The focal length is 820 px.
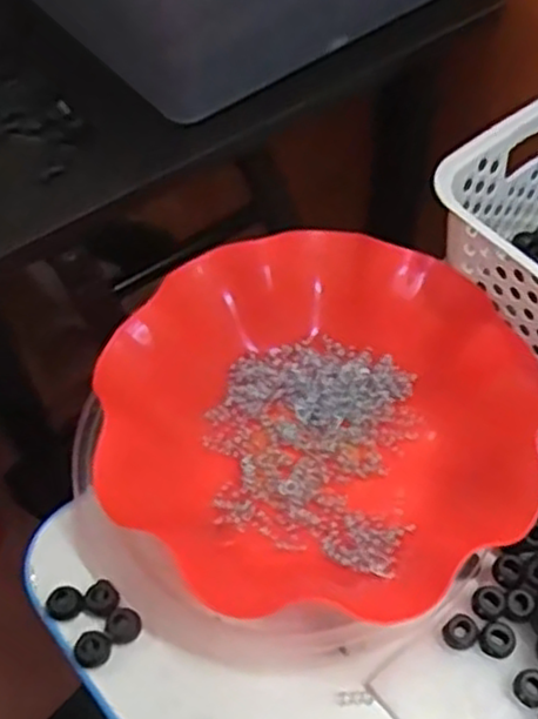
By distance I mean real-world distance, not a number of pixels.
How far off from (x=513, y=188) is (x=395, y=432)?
17.1 centimetres

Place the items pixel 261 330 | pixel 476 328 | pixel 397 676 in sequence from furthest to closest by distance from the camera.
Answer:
pixel 261 330, pixel 476 328, pixel 397 676

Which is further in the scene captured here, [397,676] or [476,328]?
[476,328]

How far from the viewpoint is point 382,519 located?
0.438 m

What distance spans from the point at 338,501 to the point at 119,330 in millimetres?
152

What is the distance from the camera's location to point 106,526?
0.443m

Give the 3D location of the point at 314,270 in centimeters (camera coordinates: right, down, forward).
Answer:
(2.7, -5.2, 48.6)

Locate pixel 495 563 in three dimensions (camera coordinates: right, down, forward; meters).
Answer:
(0.119, 0.107, 0.416)

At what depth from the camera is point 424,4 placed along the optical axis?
1.795 ft

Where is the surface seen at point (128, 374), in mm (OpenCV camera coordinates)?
(-76, 8, 448)

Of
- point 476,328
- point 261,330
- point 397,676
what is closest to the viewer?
point 397,676

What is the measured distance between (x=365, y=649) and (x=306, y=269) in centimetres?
21.9

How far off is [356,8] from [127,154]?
16.5 centimetres

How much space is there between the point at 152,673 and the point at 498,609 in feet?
0.586

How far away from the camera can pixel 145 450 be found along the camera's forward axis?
0.433 meters

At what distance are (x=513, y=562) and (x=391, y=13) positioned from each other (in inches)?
13.79

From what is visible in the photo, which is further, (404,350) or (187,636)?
(404,350)

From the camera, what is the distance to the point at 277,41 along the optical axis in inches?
18.99

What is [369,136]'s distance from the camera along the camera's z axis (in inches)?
26.10

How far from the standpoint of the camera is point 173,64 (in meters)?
0.448

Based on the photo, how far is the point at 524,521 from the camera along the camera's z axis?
38.5cm

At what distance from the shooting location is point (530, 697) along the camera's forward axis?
376 millimetres
